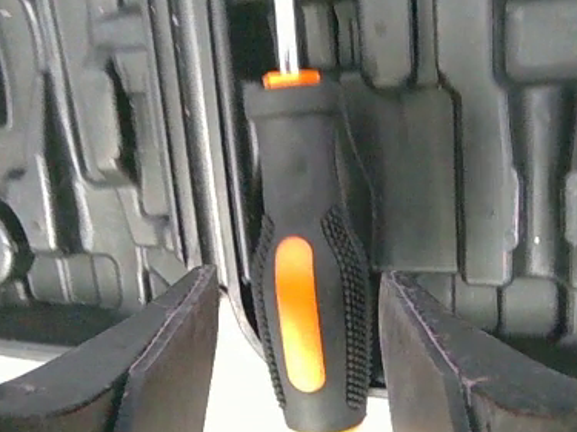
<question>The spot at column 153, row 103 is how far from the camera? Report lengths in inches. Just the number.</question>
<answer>7.0</answer>
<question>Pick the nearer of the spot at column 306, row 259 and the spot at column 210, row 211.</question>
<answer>spot at column 306, row 259</answer>
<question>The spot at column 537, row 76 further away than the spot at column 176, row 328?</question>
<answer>Yes</answer>
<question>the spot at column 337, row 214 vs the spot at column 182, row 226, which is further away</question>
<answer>spot at column 182, row 226</answer>
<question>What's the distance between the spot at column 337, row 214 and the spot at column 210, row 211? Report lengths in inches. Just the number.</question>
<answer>1.9</answer>
